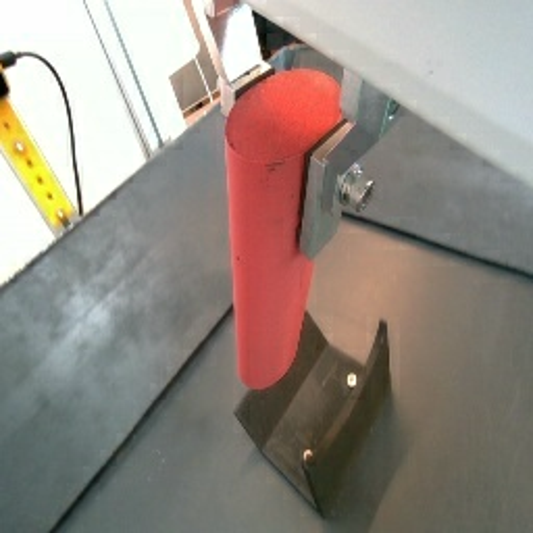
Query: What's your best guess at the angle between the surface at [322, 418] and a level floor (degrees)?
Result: 1
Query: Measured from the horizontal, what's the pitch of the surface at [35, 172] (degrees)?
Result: 87
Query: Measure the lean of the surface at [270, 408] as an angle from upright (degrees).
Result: 39
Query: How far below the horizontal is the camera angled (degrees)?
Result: 38
